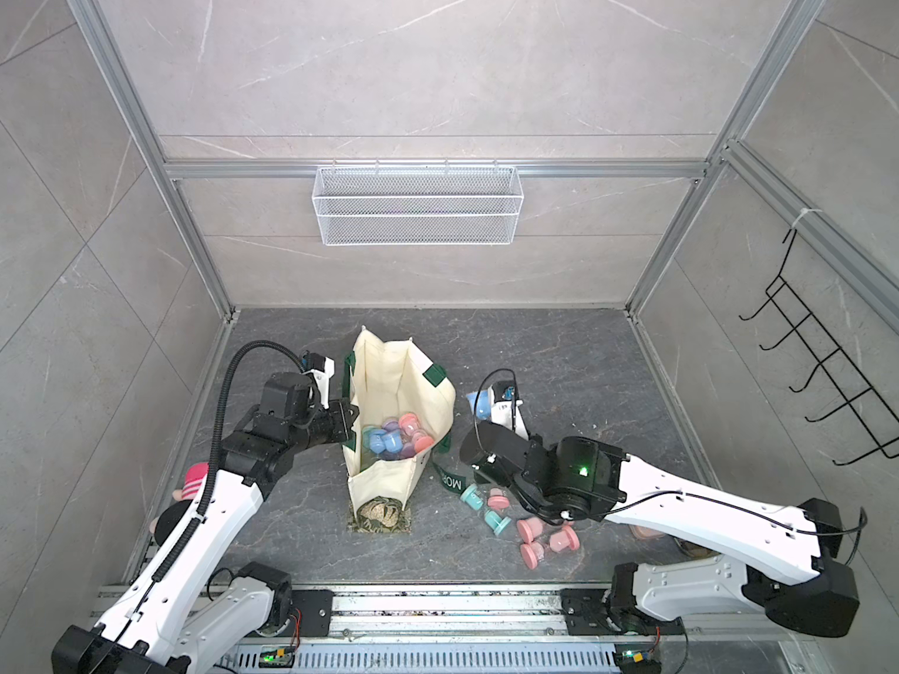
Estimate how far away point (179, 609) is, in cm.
41.8
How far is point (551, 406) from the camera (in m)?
1.03
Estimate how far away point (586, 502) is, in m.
0.45
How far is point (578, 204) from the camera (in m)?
1.03
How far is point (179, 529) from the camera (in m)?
0.46
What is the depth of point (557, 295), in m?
1.25
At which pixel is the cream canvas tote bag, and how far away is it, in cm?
(391, 377), 96.2 cm
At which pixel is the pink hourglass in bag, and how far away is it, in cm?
(410, 424), 91.5 cm
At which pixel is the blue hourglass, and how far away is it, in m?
(393, 441), 0.864 m
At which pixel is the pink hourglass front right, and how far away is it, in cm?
(566, 539), 81.6 cm
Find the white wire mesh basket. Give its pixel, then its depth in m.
(479, 209), 0.903 m
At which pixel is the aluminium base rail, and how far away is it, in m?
(397, 631), 0.744 m
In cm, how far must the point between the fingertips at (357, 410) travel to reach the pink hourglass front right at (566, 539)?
46.9
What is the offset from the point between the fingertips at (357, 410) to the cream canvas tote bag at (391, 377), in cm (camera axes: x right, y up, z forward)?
5.3, 4.4, 18.4
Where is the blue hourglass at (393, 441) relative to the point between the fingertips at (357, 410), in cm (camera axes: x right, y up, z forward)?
6.2, -7.6, 8.6
